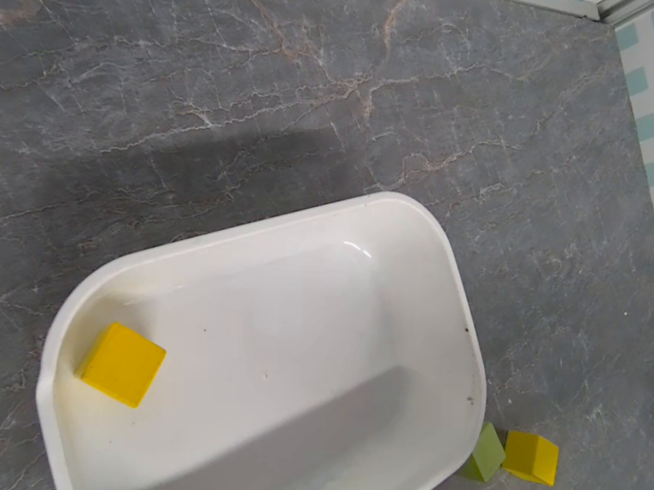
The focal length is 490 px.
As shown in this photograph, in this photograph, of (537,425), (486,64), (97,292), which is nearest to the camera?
(97,292)

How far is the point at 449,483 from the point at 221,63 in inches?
13.04

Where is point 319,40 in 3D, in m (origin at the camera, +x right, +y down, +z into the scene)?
(-0.006, -0.144, 0.376)

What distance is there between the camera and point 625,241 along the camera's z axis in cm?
58.8

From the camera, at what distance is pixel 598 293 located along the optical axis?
1.754ft

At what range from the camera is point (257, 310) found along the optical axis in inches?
11.99

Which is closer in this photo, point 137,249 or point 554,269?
point 137,249

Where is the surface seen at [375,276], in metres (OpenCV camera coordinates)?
(0.035, 0.022, 0.357)

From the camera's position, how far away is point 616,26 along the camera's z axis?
27.38 inches

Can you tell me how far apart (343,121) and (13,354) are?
10.18 inches

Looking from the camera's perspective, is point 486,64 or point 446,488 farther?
point 486,64

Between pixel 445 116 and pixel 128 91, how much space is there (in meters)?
0.271

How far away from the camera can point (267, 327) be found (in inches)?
12.09

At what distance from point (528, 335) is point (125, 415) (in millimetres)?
358

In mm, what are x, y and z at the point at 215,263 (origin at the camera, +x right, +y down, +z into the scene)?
(-62, 10, 269)

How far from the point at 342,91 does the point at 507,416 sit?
29.0 cm

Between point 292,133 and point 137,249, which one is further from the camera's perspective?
point 292,133

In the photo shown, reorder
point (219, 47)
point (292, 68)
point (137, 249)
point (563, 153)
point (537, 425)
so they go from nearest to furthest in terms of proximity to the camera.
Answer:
point (137, 249), point (219, 47), point (292, 68), point (537, 425), point (563, 153)

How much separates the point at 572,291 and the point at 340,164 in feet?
0.975

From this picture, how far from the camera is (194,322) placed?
28.1 cm

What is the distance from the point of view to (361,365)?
1.119ft

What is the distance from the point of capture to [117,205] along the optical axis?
271mm

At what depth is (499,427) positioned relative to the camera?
1.359 ft
